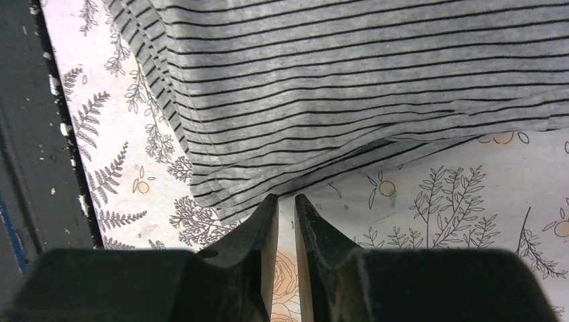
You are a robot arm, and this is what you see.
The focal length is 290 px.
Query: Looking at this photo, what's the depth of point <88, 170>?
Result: 17.6 cm.
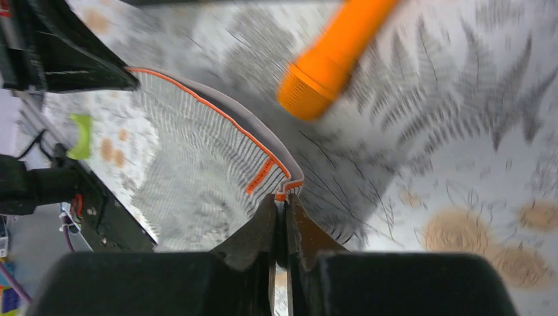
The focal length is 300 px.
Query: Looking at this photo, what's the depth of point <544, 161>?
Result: 19.3 cm.
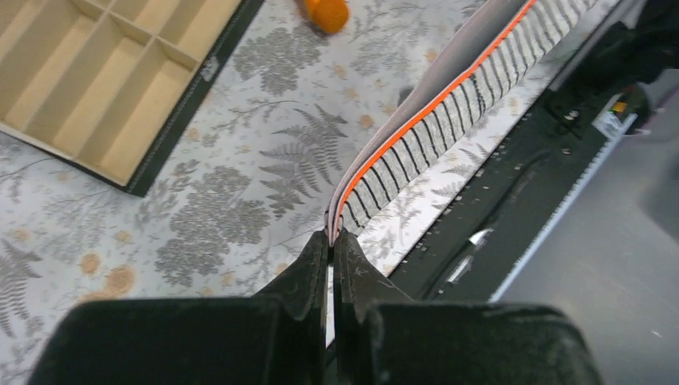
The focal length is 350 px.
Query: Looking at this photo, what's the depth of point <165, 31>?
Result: 39.5 cm.
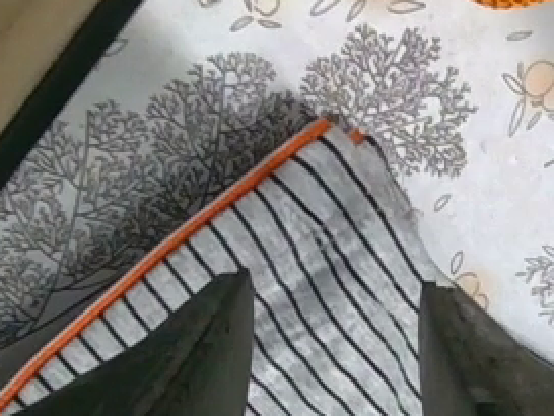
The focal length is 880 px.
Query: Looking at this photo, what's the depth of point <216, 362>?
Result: 11.2 cm.
